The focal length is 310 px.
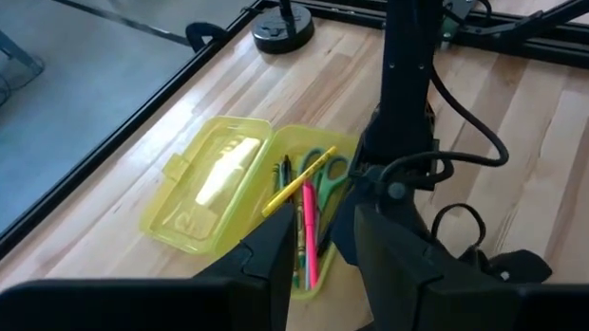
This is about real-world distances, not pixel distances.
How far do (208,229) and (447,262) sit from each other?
1.297 feet

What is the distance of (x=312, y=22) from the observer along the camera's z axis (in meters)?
0.62

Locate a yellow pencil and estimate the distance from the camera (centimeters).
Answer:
(284, 193), 41.5 centimeters

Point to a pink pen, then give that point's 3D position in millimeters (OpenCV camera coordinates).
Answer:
[308, 231], at (17, 81, 376)

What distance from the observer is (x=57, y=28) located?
3.16 meters

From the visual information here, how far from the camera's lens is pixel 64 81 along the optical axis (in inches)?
101.35

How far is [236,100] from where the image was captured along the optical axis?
57.2cm

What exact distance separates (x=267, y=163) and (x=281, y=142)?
0.04 m

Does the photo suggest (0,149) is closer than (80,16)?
Yes

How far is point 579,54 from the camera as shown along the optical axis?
0.44 meters

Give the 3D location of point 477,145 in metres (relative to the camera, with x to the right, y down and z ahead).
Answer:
(0.251, -0.027, 0.414)

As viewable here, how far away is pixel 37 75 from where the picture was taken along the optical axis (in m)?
2.72

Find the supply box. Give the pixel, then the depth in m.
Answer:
[185, 198], 0.464 m

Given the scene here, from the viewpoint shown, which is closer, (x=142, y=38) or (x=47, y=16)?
(x=142, y=38)

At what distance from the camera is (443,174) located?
0.933 feet

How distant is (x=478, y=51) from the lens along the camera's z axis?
0.51 meters

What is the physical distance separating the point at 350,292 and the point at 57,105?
9.381 feet

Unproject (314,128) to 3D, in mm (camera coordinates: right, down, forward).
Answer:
(32, -57, 479)

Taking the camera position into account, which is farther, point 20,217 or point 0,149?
point 0,149

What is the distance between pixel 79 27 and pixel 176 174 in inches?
137.43
